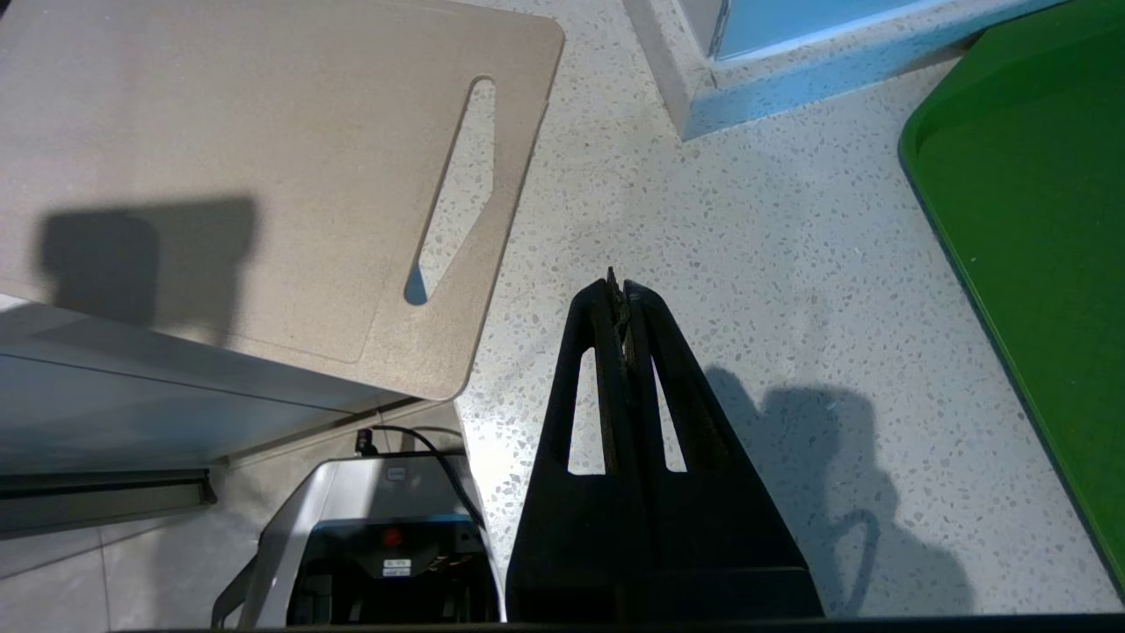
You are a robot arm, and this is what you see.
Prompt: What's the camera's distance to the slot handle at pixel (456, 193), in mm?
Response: Somewhere near 317 millimeters.

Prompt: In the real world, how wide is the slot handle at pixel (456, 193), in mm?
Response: Roughly 30 millimeters.

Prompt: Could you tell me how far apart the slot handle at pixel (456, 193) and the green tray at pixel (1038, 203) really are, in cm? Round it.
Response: The distance is about 31 centimeters.

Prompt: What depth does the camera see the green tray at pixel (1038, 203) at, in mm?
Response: Close to 295 millimeters.

